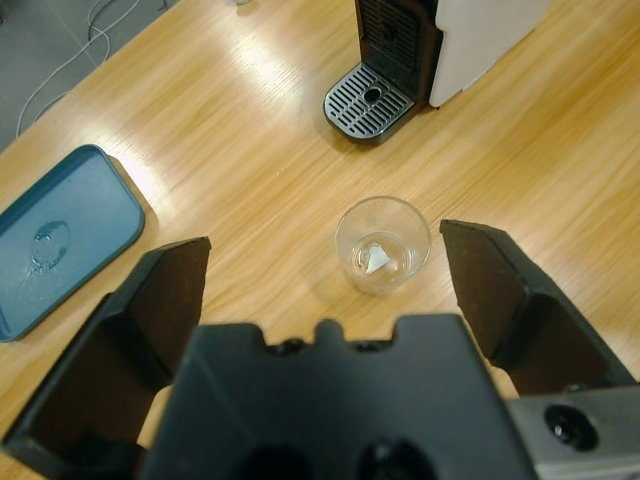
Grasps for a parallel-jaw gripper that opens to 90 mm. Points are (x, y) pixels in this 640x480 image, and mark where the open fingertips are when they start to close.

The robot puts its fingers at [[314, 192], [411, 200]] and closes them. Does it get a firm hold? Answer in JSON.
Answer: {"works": false, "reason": "slips"}

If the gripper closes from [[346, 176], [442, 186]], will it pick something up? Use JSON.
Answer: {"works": false, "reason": "misses"}

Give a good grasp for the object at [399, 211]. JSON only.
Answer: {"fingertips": [[330, 233], [435, 238]]}

